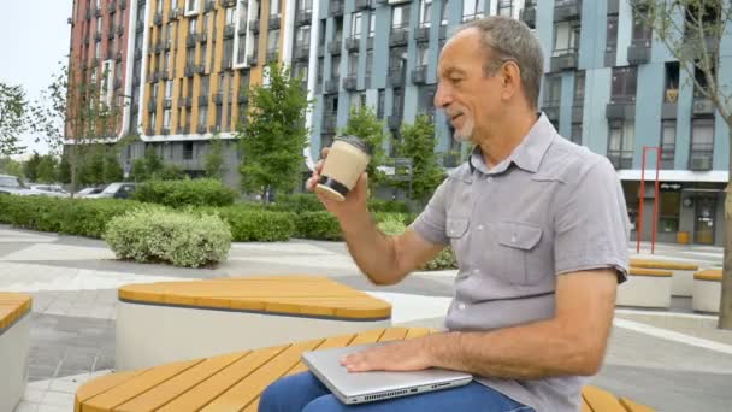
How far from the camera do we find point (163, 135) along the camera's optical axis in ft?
200

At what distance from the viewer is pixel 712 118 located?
34.7 meters

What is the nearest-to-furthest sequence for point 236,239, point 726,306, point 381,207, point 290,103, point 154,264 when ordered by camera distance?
point 726,306 < point 154,264 < point 236,239 < point 290,103 < point 381,207

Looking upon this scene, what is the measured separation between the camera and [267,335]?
4582 millimetres

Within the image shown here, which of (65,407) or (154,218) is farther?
(154,218)

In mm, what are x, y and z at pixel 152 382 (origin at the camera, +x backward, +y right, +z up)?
(-2625, -770, -636)

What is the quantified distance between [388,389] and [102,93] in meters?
26.7

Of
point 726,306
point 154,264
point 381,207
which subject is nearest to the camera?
point 726,306

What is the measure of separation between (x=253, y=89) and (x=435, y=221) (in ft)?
81.2

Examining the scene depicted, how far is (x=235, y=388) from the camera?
105 inches

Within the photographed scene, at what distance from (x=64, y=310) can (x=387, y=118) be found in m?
39.5

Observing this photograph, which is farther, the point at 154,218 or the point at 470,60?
the point at 154,218

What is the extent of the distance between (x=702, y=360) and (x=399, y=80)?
39.6 metres

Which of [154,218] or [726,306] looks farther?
[154,218]

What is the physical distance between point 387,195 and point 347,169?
45.5 metres

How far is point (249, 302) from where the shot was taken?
4.56 m

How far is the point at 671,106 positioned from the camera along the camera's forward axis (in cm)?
3572

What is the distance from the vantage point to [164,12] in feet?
201

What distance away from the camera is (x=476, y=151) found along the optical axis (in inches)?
83.9

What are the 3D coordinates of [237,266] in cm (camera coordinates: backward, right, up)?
(-1277, -225, -107)

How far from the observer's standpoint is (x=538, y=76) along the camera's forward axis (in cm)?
199

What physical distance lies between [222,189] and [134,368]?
657 inches

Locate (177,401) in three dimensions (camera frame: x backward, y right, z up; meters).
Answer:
(-2.45, -0.63, -0.66)
